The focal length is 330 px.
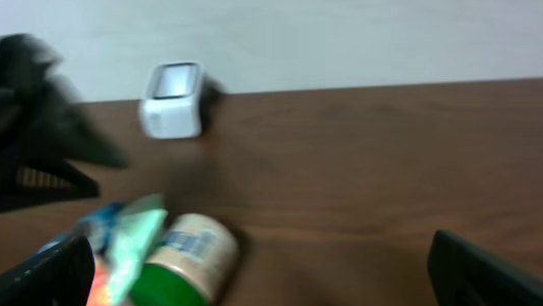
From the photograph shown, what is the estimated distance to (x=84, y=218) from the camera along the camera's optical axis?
41.2 cm

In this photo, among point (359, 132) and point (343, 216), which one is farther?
point (359, 132)

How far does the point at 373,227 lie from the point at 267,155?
0.584ft

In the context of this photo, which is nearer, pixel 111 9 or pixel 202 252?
pixel 202 252

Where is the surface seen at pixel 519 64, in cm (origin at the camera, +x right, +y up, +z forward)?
(39.3, 14.1, 53.5)

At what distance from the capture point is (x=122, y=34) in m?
0.590

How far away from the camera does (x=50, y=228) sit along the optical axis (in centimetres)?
40.7

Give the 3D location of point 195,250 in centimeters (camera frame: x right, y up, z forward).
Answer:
(-6.4, -8.2, 28.1)

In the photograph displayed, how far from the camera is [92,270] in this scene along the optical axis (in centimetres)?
9.3

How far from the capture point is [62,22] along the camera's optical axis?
1.943 ft

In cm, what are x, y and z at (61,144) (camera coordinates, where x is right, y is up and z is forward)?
(-12.2, 0.5, 18.6)

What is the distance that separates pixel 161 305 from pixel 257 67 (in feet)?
1.447

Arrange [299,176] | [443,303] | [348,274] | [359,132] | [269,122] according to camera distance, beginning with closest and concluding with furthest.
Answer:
[443,303] → [348,274] → [299,176] → [359,132] → [269,122]

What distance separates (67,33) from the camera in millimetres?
604

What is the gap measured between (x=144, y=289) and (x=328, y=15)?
0.463 m

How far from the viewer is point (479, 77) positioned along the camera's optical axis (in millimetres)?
556

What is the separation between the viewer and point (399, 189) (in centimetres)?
38.8

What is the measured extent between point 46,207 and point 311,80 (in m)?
0.457

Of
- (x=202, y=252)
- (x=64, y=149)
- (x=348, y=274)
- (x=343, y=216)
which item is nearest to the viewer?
(x=64, y=149)

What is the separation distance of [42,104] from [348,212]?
300 millimetres

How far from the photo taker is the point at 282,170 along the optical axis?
440 millimetres

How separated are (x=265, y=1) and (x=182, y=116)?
0.227 m

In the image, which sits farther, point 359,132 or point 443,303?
point 359,132
